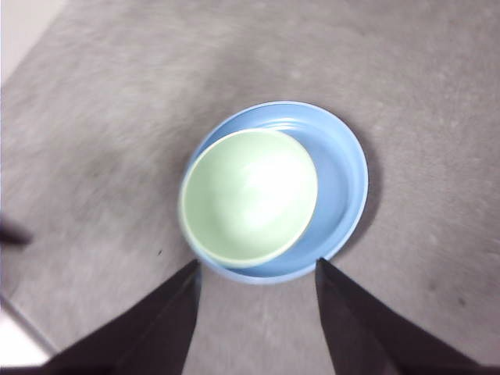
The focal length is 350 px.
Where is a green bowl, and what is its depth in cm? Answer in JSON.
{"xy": [248, 191], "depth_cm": 38.4}
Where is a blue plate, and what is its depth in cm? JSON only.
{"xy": [336, 151], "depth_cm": 37.3}
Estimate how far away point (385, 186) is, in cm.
34.8
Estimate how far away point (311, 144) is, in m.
0.392
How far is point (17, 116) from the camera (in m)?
0.588
